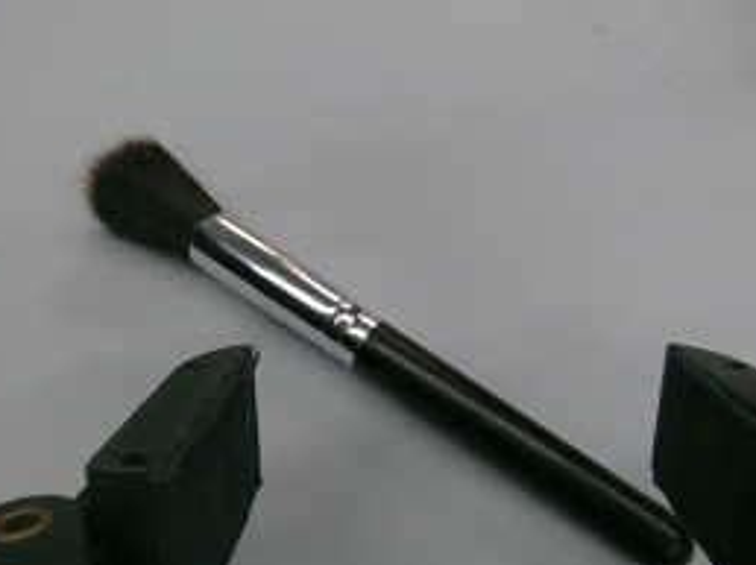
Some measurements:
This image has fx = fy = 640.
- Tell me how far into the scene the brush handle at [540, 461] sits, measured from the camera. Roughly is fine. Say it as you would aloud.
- twelve centimetres
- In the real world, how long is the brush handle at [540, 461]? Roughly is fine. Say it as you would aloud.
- seven centimetres
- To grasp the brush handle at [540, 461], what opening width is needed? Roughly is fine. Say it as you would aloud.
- one centimetre
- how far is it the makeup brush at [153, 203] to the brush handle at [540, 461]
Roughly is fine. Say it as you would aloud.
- ten centimetres
